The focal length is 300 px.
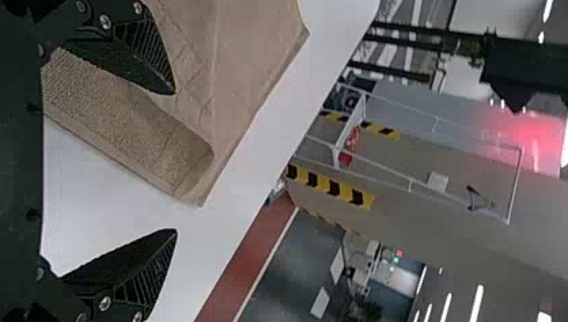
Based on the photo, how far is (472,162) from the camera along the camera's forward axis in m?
2.13

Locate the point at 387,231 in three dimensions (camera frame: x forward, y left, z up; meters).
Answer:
(2.392, -0.850, -0.578)

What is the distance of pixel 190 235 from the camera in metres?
0.41

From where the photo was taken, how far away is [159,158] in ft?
1.03

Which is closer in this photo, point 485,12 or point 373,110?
point 373,110

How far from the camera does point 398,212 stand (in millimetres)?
2072

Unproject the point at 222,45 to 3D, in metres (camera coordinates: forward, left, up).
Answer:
(0.343, 0.072, 0.134)

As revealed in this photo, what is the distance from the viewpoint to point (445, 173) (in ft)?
7.00

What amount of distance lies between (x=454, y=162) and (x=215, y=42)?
7.513 ft

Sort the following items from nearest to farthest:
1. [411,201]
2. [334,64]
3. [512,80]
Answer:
1. [334,64]
2. [512,80]
3. [411,201]

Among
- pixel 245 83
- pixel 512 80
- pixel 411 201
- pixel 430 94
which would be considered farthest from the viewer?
pixel 430 94

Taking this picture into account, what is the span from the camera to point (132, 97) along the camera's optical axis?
0.869ft

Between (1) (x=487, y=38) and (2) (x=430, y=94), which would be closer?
(1) (x=487, y=38)

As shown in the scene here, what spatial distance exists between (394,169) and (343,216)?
0.65 m

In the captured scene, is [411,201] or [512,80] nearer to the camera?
[512,80]

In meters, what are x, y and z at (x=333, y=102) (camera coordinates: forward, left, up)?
(2.750, -0.464, 0.546)

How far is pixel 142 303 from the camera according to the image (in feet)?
0.53

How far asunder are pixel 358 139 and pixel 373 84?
2.203 feet

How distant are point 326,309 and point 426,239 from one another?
6.16 m

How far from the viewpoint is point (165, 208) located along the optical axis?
0.35 meters

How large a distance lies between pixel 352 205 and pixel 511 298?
1.42 meters

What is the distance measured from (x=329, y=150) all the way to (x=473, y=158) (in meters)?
1.07

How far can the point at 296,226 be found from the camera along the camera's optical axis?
11.247 ft
